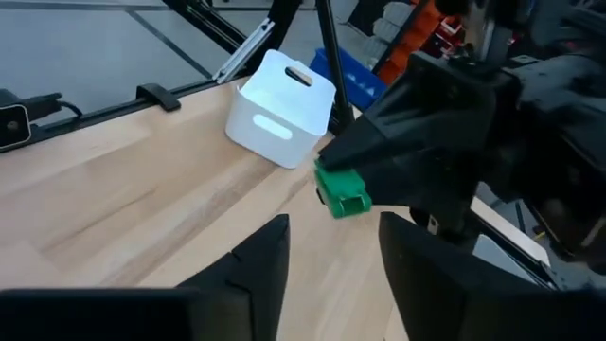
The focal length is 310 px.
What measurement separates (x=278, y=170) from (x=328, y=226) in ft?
0.360

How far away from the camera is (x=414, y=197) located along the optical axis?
0.559 feet

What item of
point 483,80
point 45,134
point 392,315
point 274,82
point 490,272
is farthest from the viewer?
point 274,82

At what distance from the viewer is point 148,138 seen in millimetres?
385

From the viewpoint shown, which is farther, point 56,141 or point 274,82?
point 274,82

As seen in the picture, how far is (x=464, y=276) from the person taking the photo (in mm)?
62

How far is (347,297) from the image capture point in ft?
1.190

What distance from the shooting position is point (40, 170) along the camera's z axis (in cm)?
29.5

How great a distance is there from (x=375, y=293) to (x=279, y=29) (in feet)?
1.544

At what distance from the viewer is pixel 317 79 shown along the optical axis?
22.15 inches

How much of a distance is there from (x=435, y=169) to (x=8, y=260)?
0.321m

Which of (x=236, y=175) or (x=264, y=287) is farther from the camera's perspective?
(x=236, y=175)

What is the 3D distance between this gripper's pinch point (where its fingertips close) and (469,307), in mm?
56

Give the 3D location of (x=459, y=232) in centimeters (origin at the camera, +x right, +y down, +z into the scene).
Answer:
(9.8, 3.8, 19.4)

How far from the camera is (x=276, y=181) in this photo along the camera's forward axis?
44.2 cm

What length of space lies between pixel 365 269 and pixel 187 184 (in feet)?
0.829

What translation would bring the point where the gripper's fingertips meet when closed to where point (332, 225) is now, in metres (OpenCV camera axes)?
(0.029, 0.056, 0.323)

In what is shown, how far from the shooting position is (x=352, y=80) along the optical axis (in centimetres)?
232.3

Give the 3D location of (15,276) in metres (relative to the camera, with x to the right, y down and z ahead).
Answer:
(-0.222, 0.079, 0.234)

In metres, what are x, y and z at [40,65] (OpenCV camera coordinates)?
(-1.246, -0.504, 1.434)

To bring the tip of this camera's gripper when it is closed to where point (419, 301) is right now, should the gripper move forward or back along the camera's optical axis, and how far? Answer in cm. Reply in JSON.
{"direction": "back", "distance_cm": 3.2}

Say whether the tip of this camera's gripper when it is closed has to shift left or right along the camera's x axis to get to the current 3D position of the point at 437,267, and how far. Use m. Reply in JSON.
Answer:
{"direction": "right", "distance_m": 0.019}

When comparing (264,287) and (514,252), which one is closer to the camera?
(264,287)

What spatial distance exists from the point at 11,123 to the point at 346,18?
4350 millimetres

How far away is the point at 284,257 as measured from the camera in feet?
0.295

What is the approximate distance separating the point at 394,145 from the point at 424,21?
2.424m

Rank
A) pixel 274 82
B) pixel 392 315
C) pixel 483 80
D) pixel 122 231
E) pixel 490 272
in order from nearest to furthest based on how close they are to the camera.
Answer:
pixel 490 272
pixel 483 80
pixel 122 231
pixel 392 315
pixel 274 82
